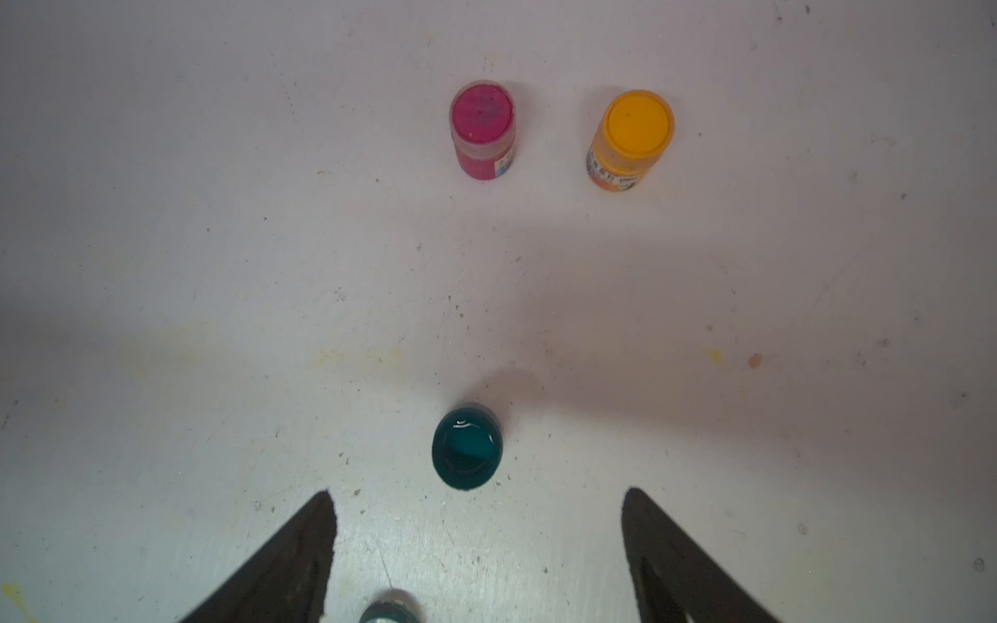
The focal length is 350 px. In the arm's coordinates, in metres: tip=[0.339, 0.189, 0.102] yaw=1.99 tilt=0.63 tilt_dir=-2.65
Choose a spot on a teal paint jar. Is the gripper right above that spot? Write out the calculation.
Teal paint jar: at (468, 454)
Spot straight below the gripper: (491, 458)
Gap right in the picture ≈ -0.010 m
Gap up in the picture ≈ 0.001 m
Picture right, in the arm's axes = (cos(yaw), sin(yaw)) = (cos(1.99), sin(1.99)) = (-0.407, 0.913)
Picture up, in the arm's axes = (-sin(yaw), cos(yaw)) = (-0.913, -0.407)
Move = gap right * picture right + gap up * picture up = -0.010 * (-0.407, 0.913) + 0.001 * (-0.913, -0.407) = (0.003, -0.010) m
New position = tip + move = (0.339, 0.189) + (0.003, -0.010) = (0.342, 0.179) m
Length of the move = sqrt(0.003^2 + (-0.010)^2) = 0.010 m
Lined up (within 0.02 m)? 0.010 < 0.02, so yes
